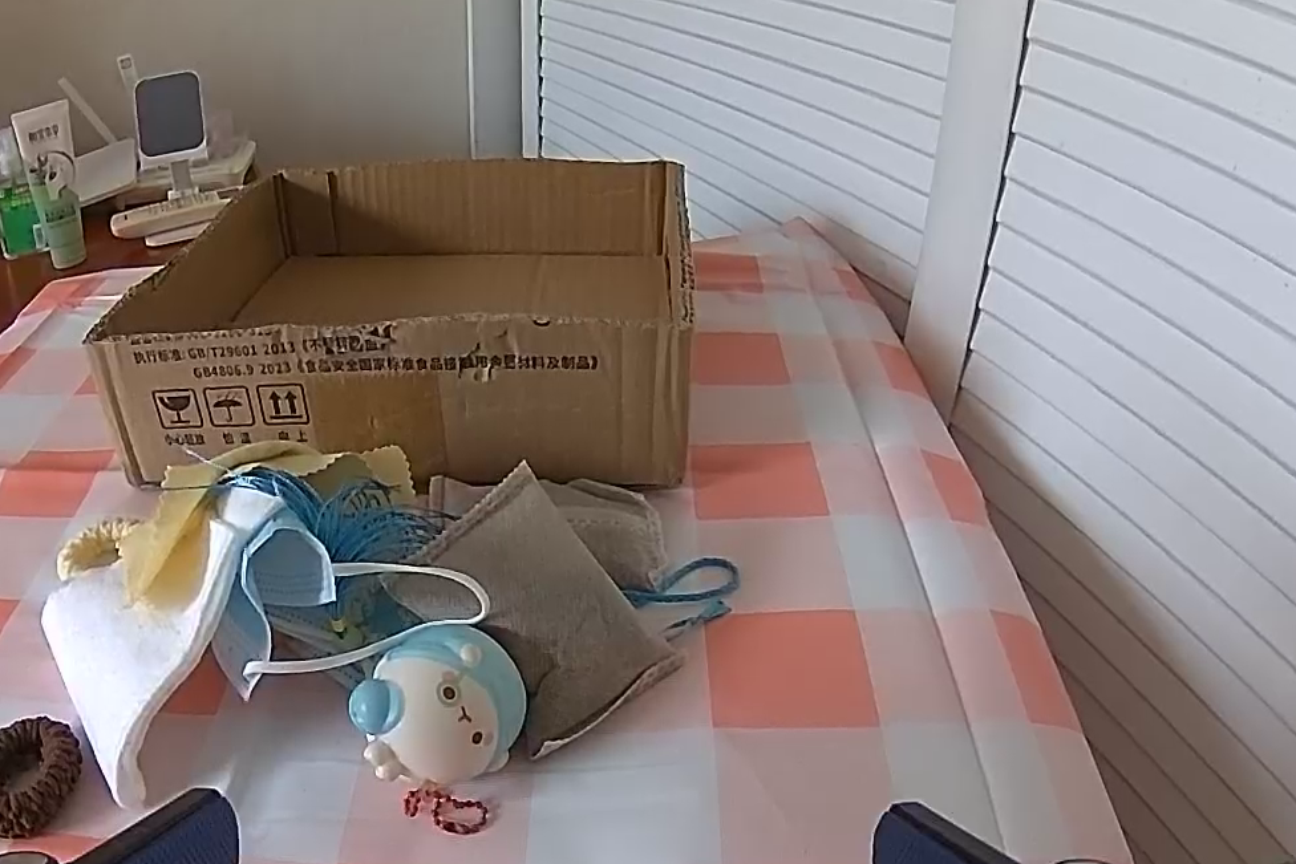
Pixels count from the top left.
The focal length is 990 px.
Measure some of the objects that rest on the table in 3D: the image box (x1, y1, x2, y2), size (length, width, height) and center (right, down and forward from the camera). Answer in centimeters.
1. blue and white toy: [348, 622, 527, 788], [4.3, 3.5, 4.0], [-5.7, 8.5, 26.6] cm

